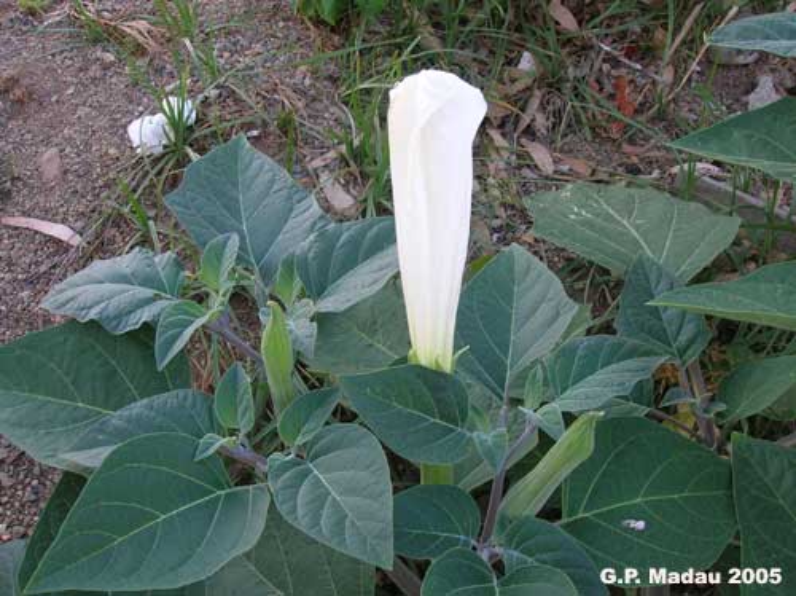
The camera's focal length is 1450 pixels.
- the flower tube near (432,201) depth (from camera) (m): 0.641
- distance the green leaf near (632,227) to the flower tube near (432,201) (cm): 29.3
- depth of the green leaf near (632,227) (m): 0.903
